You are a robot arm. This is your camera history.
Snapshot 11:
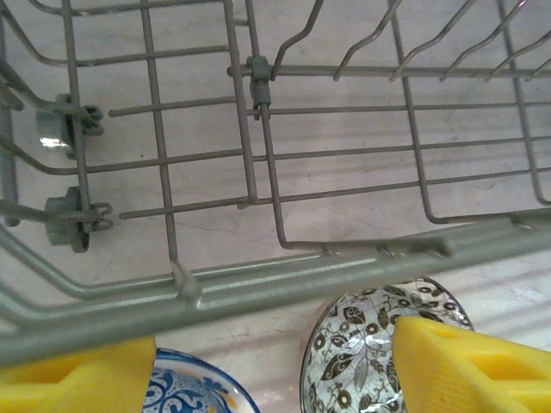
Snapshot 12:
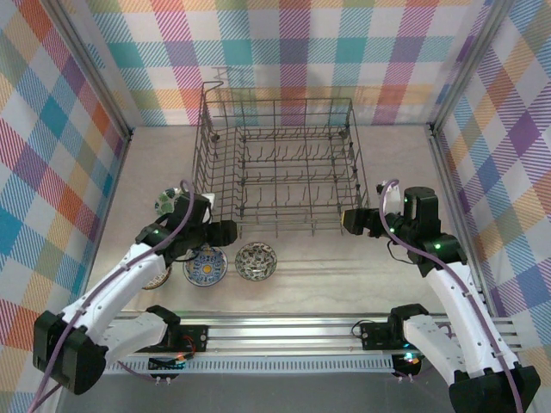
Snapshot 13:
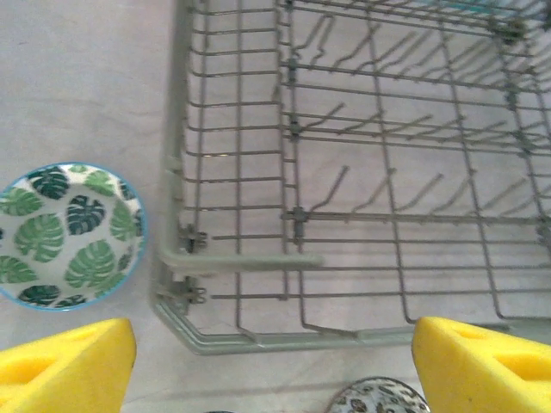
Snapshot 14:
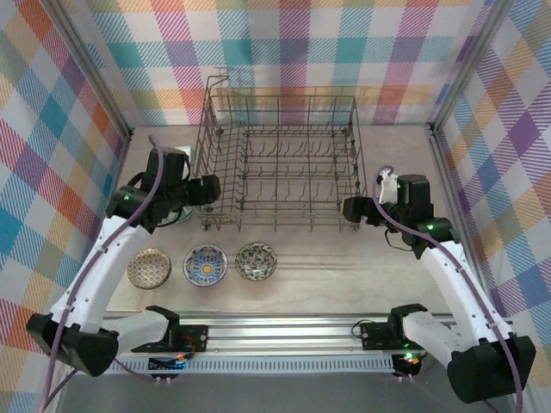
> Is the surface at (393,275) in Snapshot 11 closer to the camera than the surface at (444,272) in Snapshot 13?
Yes
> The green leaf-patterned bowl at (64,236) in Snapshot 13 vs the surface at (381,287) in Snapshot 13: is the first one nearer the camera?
Yes
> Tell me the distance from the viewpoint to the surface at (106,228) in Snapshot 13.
Approx. 318 mm
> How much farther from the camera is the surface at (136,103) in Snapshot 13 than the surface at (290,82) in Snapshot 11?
139 mm
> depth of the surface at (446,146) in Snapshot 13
Approx. 451 mm
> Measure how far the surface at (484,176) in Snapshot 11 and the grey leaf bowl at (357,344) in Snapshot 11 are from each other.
Approx. 185 mm
